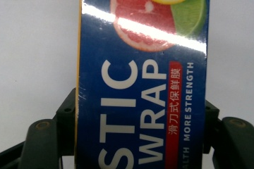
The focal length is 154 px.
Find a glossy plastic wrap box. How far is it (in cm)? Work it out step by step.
Position in the image: (143, 88)
Endpoints: (77, 82), (205, 86)
Apparent span = sqrt((205 - 77)^2 + (86 - 82)^2) = 128 px
Actual span ≈ 4.7 cm
Depth = focal length * actual span / apparent span = 154 * 4.7 / 128 = 5.7 cm
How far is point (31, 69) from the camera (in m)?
0.113
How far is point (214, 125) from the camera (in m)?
0.068
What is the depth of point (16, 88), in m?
0.113
